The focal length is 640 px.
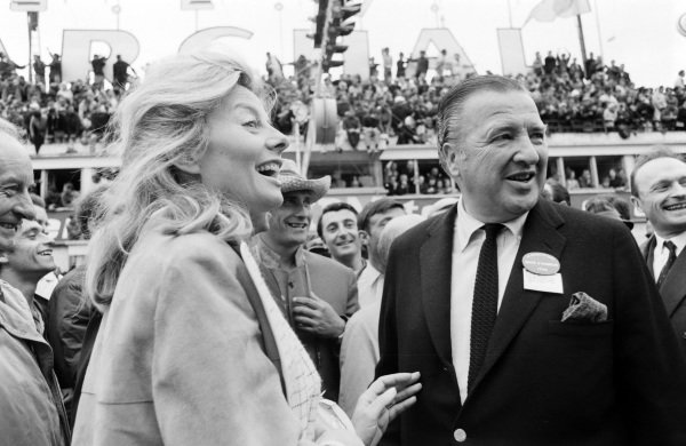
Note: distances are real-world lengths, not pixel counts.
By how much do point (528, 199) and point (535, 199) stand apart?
0.09 feet

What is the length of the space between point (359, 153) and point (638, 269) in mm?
24764

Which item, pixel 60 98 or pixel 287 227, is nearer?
pixel 287 227

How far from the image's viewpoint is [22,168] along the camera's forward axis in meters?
2.38

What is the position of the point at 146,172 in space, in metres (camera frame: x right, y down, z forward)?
(-0.48, -0.13, 1.58)

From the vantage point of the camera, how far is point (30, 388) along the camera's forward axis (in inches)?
90.3

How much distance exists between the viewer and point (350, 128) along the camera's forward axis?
24.4 metres

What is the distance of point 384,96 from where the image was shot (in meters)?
25.9

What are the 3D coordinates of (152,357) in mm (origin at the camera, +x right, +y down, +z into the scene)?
(-387, 273, 1297)

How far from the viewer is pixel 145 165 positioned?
1586mm

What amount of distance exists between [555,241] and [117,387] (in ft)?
5.29

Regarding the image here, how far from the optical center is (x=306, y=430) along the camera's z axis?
153 centimetres

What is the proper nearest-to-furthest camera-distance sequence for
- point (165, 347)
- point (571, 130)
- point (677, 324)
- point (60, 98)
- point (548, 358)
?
point (165, 347), point (548, 358), point (677, 324), point (60, 98), point (571, 130)

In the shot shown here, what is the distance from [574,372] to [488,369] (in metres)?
0.27

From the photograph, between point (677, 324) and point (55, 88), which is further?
point (55, 88)

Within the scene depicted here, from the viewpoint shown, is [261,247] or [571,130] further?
[571,130]

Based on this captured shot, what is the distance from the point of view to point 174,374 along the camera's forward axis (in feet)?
4.08

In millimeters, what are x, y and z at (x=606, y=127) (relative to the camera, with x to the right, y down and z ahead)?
(12043, -4363, 29188)

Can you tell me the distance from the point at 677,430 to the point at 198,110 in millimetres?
1810

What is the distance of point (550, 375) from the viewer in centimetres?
210

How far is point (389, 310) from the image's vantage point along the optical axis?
266 cm

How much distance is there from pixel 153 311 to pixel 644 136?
31463 millimetres

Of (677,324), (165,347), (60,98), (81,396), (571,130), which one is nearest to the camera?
(165,347)
